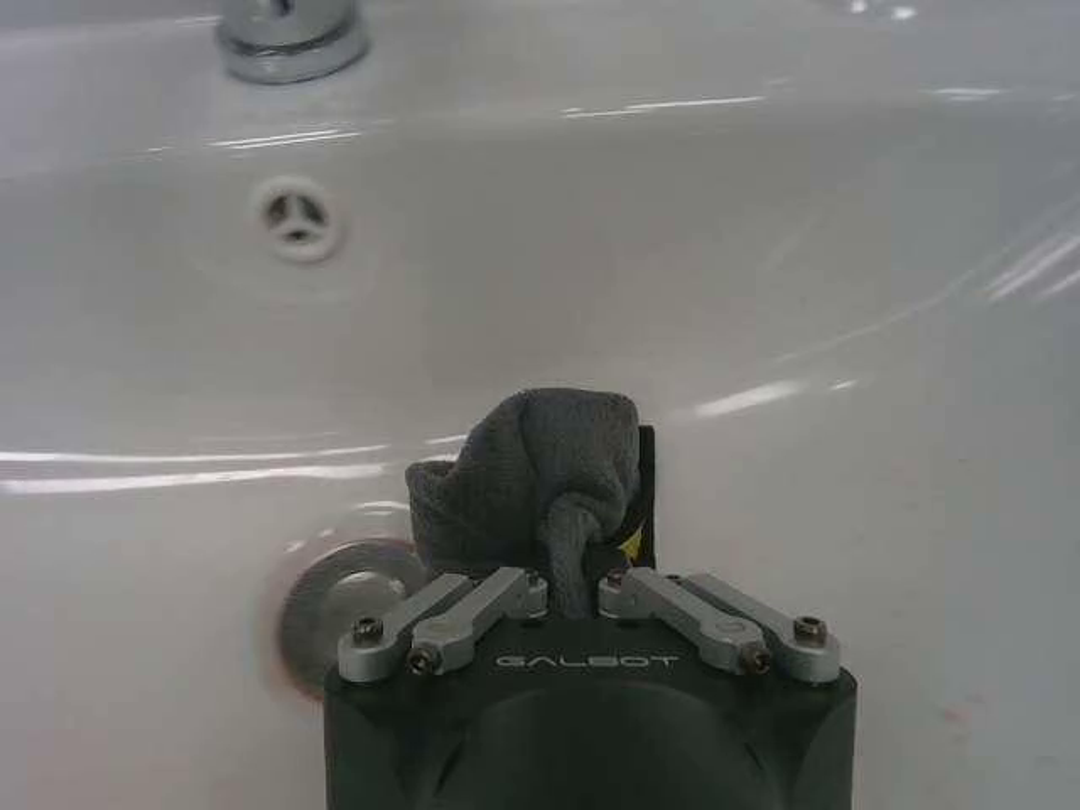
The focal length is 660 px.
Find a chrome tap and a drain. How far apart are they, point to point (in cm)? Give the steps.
Chrome tap: at (275, 41), depth ≈ 22.7 cm
Drain: at (297, 218), depth ≈ 22.6 cm
Offset across the image ≈ 6.3 cm
Depth offset = 22.7 - 22.6 = 0.1 cm
Distance = sqrt(offset across the image^2 + depth offset^2) = sqrt(6.3^2 + 0.1^2) = 6.3 cm
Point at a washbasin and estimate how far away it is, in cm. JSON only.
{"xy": [778, 220], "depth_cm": 23.9}
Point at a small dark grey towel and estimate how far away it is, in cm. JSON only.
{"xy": [542, 481], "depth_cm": 18.6}
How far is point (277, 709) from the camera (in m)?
0.247
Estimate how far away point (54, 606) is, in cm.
25.9
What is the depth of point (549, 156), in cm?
22.3
